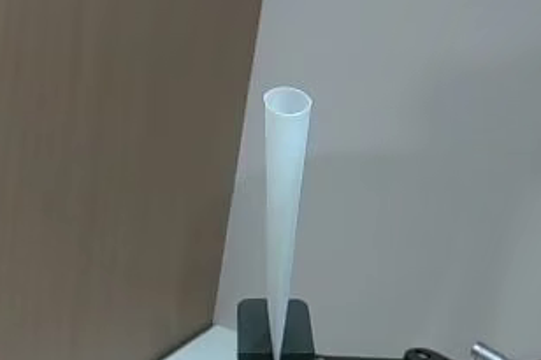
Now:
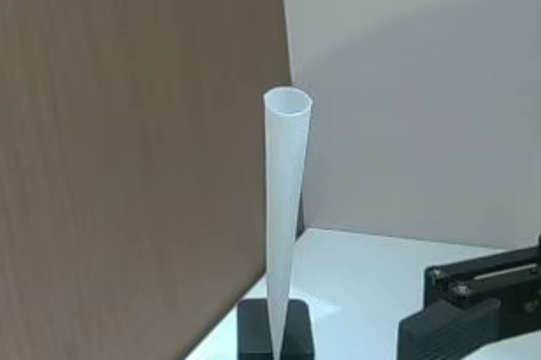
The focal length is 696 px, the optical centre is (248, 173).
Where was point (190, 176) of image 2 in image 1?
[122, 253]
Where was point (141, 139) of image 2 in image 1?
[88, 208]
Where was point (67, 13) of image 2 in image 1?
[58, 82]
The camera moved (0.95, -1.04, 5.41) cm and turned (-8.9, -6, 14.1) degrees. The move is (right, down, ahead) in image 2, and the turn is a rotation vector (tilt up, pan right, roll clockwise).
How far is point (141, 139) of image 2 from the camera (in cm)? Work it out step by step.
In image 1: (88, 208)
Lens distortion: small
With the camera's turn undone = (88, 208) rotated by (8.9, 6, -14.1) degrees = (162, 129)
Disparity in x = 162 - 141 = 21 px
Pixels from centre = 162 - 248 = -86 px
Depth = (focal length × move right - pixels from centre × move ahead) / disparity = (696 × 0.95 - (-86) × 5.41) / 21 = (661.2 - (-465.26)) / 21 = 1126.46 / 21 = 53.6 cm
